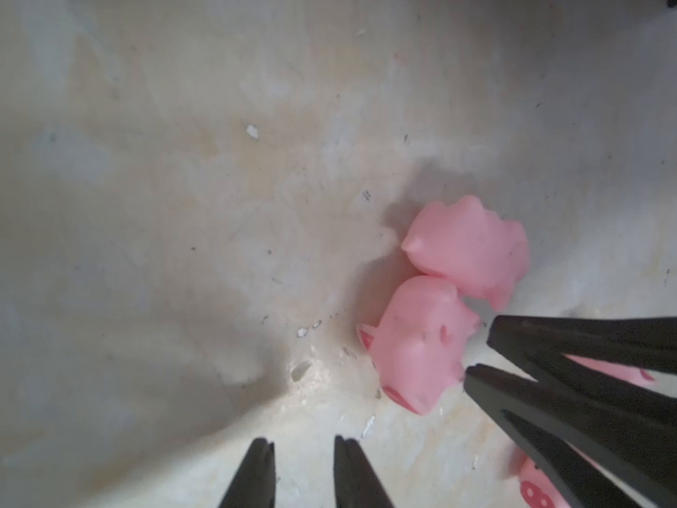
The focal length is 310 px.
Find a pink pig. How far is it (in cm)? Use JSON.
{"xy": [464, 247], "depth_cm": 10.1}
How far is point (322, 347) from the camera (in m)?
0.115
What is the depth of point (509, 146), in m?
0.138
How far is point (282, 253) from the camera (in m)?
0.104
